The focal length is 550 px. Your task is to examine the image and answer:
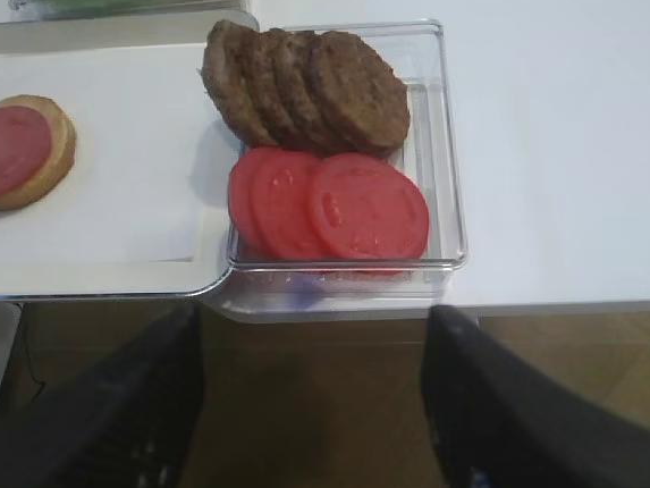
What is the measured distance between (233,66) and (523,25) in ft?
0.839

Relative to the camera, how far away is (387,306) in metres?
0.339

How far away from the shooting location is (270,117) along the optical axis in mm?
338

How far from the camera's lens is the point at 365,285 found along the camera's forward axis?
339 millimetres

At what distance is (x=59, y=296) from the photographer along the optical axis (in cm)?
33.0

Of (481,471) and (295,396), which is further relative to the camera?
(295,396)

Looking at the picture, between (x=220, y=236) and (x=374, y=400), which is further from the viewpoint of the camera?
(x=374, y=400)

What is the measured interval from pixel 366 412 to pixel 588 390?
0.431 metres

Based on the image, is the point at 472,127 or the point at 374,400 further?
the point at 374,400

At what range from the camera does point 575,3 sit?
46.2 centimetres

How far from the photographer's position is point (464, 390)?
9.6 centimetres

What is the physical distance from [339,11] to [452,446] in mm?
441

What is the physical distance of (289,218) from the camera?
0.315m

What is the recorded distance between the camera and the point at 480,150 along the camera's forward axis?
393 mm

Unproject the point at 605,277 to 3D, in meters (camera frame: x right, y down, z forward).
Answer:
(0.169, 0.020, 0.340)

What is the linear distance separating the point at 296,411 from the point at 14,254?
85.2 centimetres

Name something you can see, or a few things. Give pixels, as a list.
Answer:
- clear container (448, 181)

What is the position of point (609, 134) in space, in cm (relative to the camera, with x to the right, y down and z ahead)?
(20.0, -7.7, 39.4)
